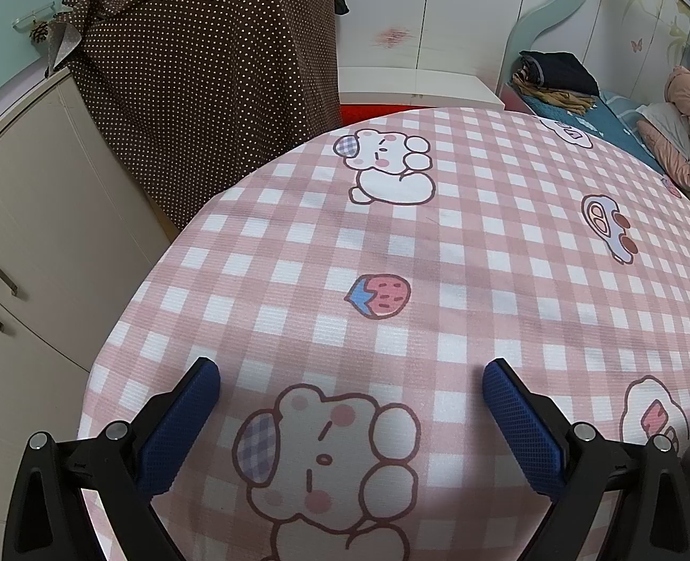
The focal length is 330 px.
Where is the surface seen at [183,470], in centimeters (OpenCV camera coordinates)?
(-5.8, 6.8, 9.1)

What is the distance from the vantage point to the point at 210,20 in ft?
1.224

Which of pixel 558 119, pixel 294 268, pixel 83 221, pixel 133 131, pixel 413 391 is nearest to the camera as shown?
pixel 413 391

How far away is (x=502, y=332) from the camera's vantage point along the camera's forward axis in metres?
0.122

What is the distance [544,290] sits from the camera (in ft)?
0.437

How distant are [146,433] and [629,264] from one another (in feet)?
0.792

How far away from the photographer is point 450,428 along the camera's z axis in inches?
3.99

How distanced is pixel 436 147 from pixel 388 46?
1167 mm

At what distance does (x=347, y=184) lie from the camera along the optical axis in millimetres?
174

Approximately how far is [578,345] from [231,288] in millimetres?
157

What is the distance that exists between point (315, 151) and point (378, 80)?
104.6 cm

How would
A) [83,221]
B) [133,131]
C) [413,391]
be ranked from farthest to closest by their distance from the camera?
[133,131]
[83,221]
[413,391]

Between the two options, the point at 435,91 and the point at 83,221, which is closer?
the point at 83,221

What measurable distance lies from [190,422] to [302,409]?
39 millimetres

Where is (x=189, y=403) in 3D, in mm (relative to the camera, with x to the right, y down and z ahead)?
(-47, 37, 85)

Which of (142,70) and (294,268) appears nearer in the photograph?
(294,268)

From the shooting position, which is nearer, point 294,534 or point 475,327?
point 294,534

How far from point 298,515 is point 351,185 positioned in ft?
0.517

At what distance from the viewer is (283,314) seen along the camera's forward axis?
0.129 metres

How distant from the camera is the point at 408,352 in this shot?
4.68 inches

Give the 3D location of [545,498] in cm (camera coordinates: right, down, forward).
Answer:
(7.2, 8.0, 8.2)

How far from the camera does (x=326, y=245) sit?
0.149 metres

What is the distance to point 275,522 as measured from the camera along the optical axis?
0.272ft
